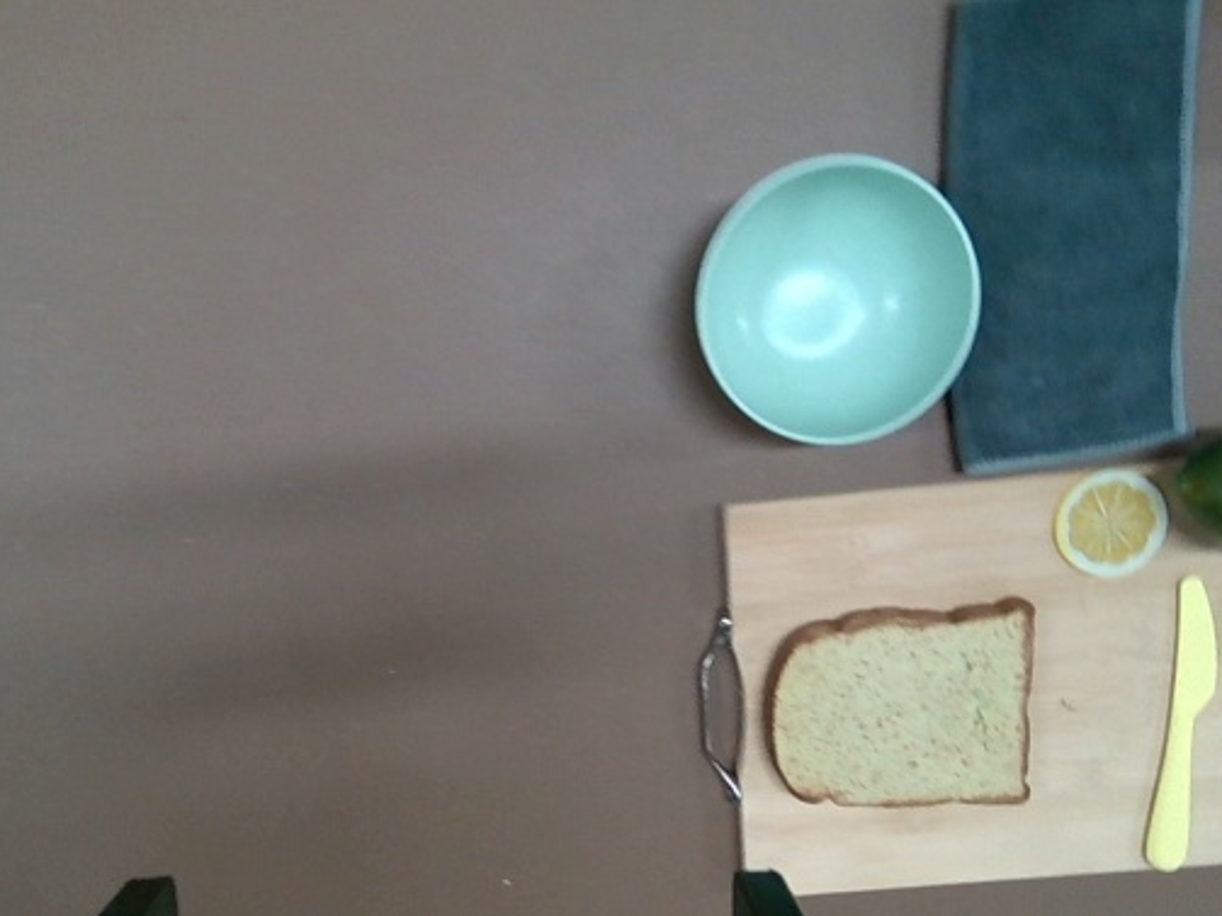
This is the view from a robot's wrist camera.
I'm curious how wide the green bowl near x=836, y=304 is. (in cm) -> 13.1cm
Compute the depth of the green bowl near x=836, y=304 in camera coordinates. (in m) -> 0.483m
